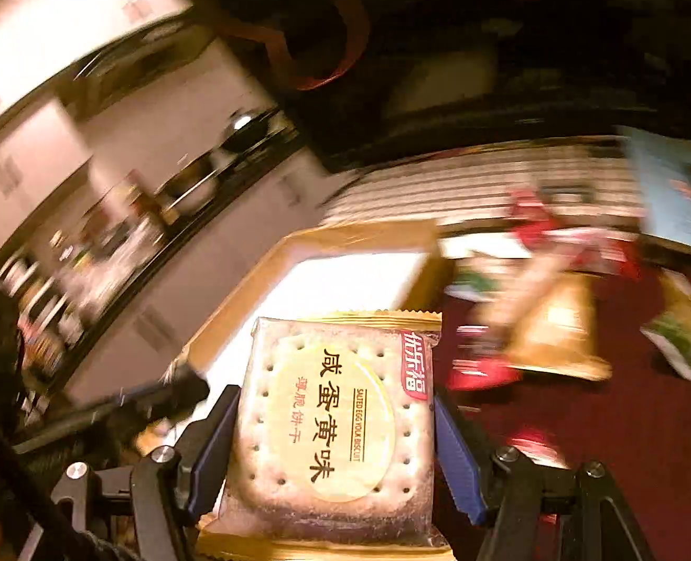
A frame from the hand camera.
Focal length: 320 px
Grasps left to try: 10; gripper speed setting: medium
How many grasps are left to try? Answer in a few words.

10 grasps

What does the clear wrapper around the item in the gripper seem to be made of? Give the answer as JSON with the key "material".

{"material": "plastic"}

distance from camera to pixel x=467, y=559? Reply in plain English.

I'd say 108mm.

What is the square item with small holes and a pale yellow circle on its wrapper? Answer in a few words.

A wrapped biscuit

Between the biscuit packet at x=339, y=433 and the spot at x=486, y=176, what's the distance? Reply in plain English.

It's about 320mm.

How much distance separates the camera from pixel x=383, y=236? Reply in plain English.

Depth: 343mm.

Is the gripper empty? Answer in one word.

No

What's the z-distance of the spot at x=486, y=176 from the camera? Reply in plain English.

About 319mm.

